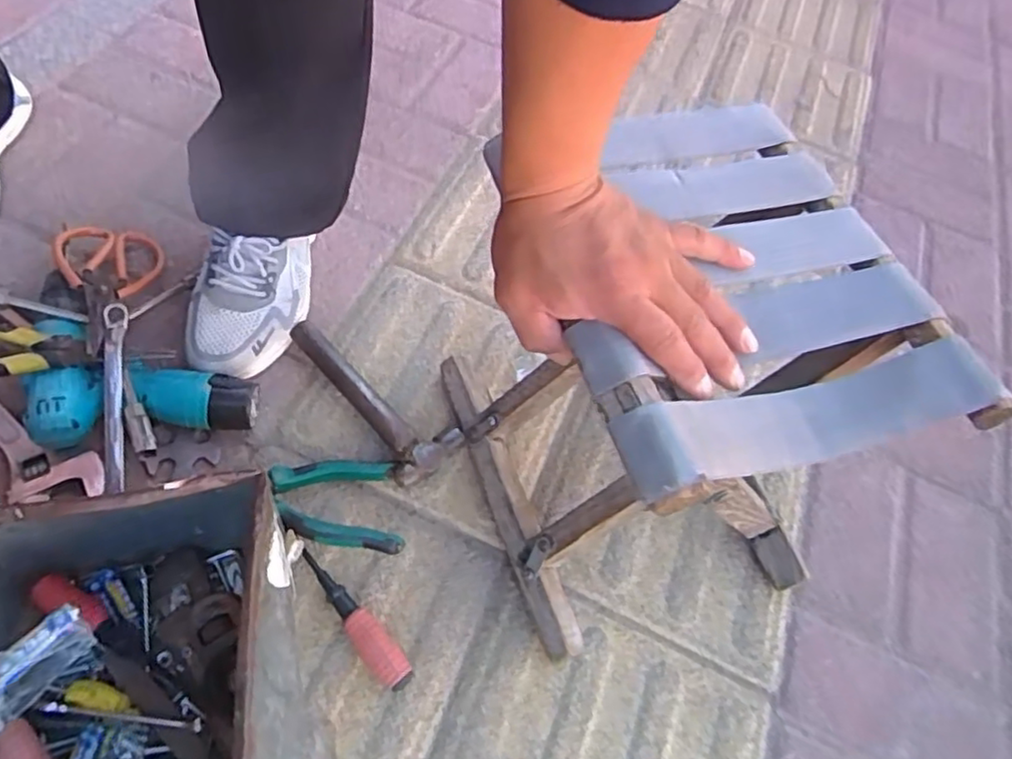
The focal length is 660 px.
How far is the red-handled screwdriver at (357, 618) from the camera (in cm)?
53.8
